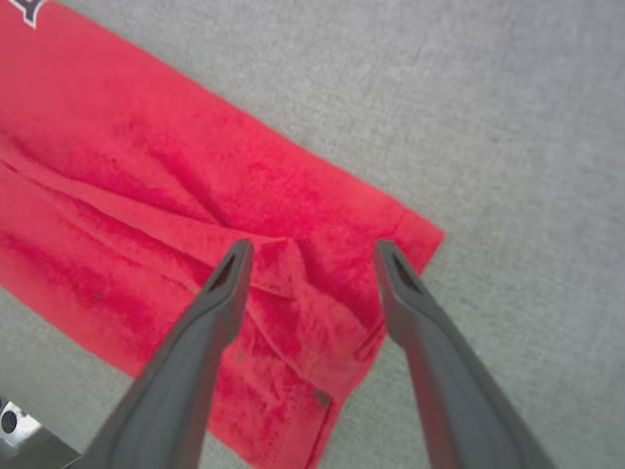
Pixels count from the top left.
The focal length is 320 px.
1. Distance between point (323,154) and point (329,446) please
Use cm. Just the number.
12.9
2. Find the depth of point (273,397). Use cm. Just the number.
13.8
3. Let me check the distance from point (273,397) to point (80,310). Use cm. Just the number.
10.4
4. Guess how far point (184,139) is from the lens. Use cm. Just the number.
15.3
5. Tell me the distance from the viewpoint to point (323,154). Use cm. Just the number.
14.7
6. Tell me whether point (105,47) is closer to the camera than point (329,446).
no
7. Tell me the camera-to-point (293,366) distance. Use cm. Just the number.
13.5
